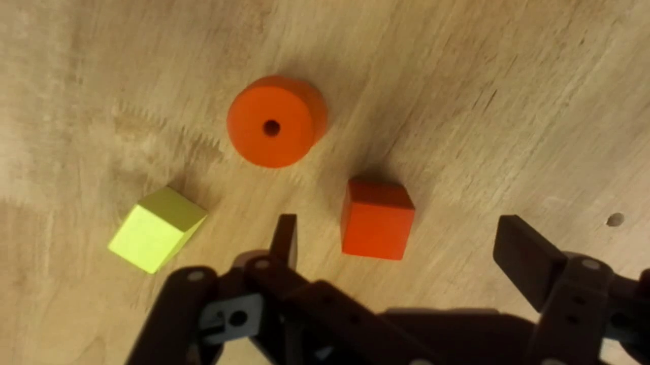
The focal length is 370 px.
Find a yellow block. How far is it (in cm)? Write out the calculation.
Position in the image: (163, 221)
Edge pixels: (133, 263), (181, 195)
Size in the image = √((181 − 133)² + (263 − 195)²) = 83 px
Actual size ≈ 4.3 cm
Distance from the camera = focal length × actual size ÷ size in the image = 370 × 4.3 ÷ 83 = 19.2 cm
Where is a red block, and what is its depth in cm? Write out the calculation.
Position in the image: (378, 216)
Edge pixels: (372, 256), (382, 183)
Size in the image = √((382 − 372)² + (256 − 183)²) = 74 px
Actual size ≈ 4.0 cm
Distance from the camera = focal length × actual size ÷ size in the image = 370 × 4.0 ÷ 74 = 20.0 cm
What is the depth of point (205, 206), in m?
0.22
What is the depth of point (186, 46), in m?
0.18
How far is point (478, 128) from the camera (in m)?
0.20
